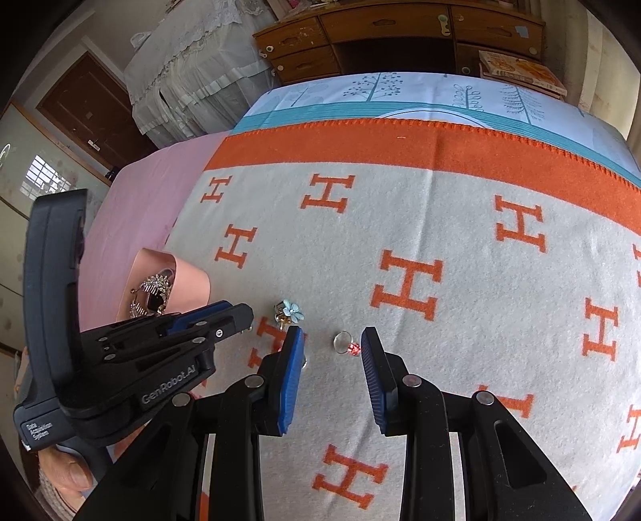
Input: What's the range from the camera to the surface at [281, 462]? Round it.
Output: 0.15m
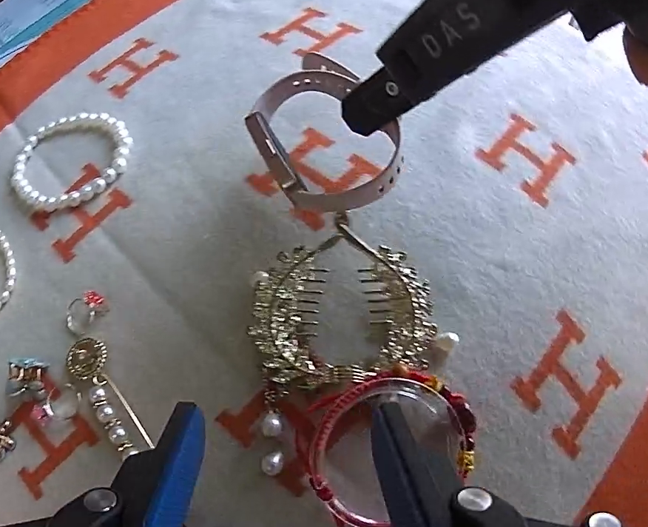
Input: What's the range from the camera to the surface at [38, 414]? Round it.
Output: 0.16m
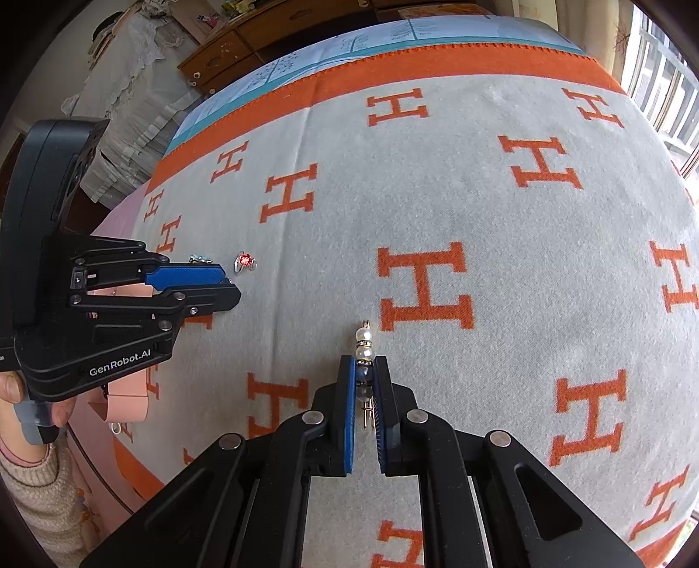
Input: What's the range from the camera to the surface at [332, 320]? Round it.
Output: 0.14m
